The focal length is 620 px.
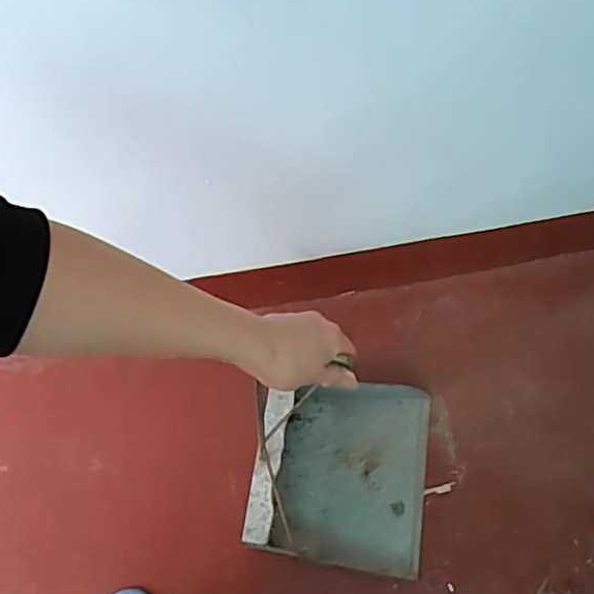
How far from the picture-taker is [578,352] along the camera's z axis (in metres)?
1.030

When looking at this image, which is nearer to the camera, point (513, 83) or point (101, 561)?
point (513, 83)

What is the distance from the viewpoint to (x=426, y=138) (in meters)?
0.795

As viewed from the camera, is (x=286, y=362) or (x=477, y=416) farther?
(x=477, y=416)

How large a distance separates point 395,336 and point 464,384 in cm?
15.1

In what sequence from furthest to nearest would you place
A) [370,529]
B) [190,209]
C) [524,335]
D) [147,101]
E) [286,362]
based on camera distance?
[524,335] → [370,529] → [190,209] → [147,101] → [286,362]

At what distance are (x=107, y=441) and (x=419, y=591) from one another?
0.575 metres

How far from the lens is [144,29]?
0.625 meters

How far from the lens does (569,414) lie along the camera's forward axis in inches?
38.59

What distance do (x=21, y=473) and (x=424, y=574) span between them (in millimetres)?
695

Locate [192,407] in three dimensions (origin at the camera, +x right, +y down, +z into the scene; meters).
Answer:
(-0.176, 0.193, 1.088)

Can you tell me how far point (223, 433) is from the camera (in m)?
1.066

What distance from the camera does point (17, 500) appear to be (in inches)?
42.19

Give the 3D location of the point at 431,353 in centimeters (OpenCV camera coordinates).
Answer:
(24.9, 10.4, 111.2)

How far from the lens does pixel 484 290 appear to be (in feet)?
3.690

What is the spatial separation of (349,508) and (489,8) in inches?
28.88

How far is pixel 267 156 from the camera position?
2.562 ft

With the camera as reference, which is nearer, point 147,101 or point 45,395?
point 147,101

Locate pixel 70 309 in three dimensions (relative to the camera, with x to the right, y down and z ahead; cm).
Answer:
(-13.1, 0.8, 37.8)

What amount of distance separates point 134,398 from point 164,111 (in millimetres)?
570

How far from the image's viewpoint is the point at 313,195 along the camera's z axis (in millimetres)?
857

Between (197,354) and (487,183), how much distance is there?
0.605 meters

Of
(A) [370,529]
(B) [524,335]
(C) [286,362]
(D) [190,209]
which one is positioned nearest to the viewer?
(C) [286,362]
